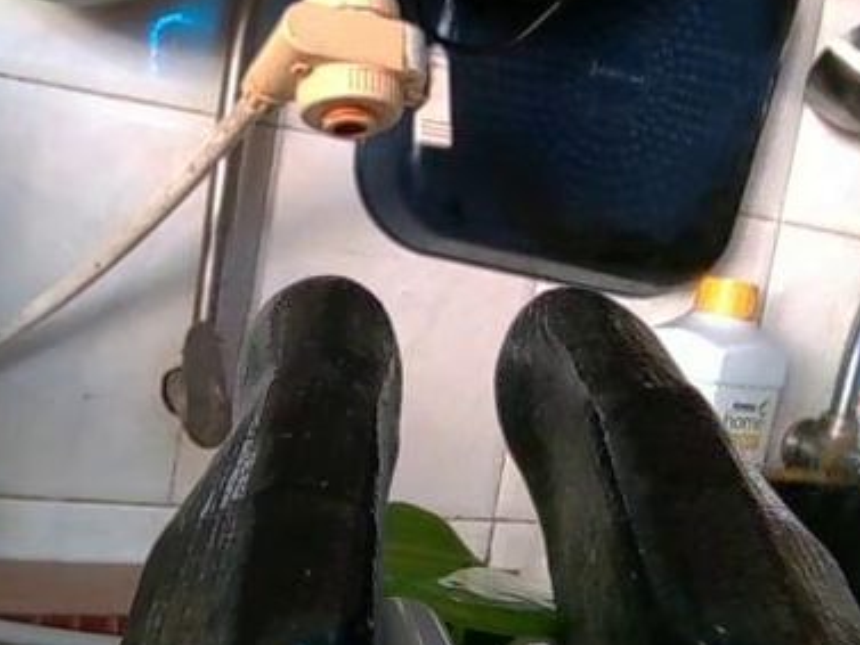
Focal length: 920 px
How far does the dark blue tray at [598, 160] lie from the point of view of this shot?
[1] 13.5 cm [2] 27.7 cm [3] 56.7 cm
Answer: 3
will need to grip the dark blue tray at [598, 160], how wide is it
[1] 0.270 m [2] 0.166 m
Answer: 1
